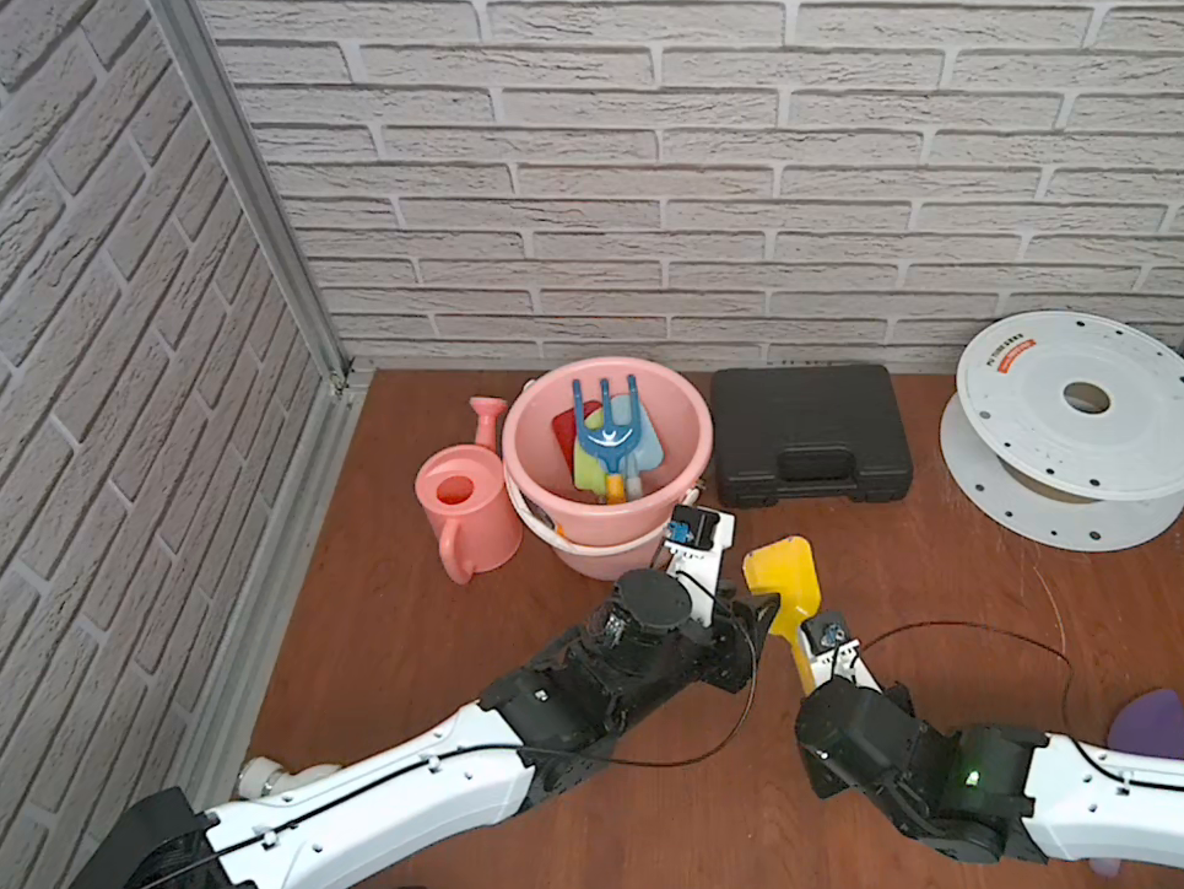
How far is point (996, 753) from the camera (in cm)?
59.8
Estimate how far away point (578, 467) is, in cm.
99.2
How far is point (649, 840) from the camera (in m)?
0.843
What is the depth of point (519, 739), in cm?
56.8
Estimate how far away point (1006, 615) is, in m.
0.997
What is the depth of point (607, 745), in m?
0.603
